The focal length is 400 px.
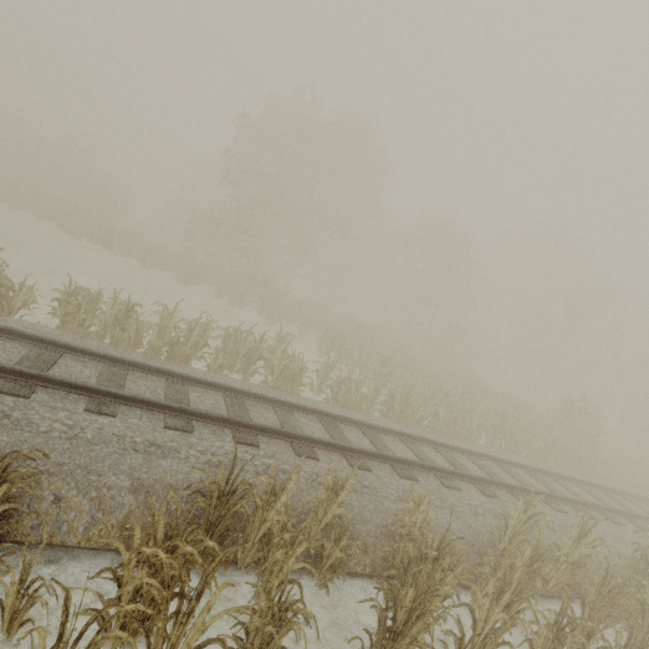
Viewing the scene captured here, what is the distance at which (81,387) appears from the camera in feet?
20.3

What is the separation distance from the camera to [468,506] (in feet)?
28.5

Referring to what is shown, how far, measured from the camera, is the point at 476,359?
32623mm

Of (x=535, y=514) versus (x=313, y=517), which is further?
(x=535, y=514)

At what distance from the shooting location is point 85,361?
7435 millimetres

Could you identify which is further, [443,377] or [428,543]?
[443,377]

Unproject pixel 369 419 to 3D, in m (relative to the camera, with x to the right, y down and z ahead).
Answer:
(1.31, 2.79, 11.85)

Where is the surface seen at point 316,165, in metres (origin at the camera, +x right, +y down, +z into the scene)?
(-0.55, -10.09, 25.12)

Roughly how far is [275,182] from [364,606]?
925 inches

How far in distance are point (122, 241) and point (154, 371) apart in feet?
64.8

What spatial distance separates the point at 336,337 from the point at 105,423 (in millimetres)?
15165

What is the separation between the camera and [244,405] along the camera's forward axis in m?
8.44

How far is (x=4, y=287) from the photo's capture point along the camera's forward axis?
872 centimetres

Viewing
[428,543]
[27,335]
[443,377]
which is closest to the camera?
[428,543]

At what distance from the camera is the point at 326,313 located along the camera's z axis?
2771cm

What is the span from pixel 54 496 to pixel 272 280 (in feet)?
76.6

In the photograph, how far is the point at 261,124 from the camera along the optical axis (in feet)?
93.0

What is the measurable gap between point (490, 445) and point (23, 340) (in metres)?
15.1

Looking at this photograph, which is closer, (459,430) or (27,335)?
(27,335)

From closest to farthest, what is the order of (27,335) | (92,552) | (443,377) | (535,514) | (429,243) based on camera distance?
(92,552) → (27,335) → (535,514) → (443,377) → (429,243)
